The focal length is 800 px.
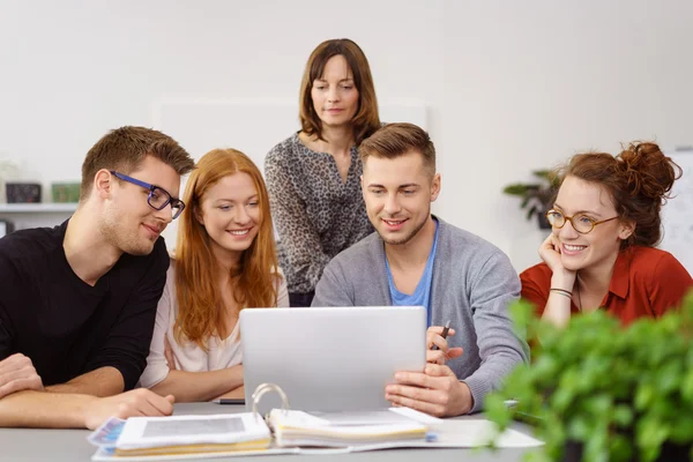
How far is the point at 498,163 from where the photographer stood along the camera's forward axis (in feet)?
15.4

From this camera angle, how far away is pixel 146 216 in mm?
2047

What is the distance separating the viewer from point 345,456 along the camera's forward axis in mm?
1221

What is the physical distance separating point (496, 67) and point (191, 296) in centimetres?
298

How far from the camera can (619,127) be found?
4805 mm

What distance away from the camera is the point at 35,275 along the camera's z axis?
1.93 m

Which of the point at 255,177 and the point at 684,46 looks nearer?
the point at 255,177

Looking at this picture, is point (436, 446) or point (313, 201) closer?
point (436, 446)

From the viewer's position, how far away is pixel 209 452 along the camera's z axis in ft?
4.01

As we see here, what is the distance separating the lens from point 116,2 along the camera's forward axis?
14.3 feet

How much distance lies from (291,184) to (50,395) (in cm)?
136

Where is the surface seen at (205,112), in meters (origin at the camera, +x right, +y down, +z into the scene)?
(-0.78, -0.65, 4.37)

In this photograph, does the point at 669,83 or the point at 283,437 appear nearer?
the point at 283,437

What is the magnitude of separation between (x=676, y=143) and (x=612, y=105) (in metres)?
0.46

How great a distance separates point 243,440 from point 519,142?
3.77 m

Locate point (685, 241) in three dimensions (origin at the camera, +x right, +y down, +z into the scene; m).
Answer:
(1.84, 0.06, 4.32)

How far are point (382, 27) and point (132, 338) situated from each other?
302cm

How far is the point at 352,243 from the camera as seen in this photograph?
280 cm

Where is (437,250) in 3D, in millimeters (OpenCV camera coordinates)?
(246, 52, 2160)

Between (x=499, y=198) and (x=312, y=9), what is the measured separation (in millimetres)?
1538

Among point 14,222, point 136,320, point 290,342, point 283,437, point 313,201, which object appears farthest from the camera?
point 14,222

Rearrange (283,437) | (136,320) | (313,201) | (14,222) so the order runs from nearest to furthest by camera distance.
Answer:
(283,437) → (136,320) → (313,201) → (14,222)

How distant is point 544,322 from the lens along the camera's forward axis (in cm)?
60
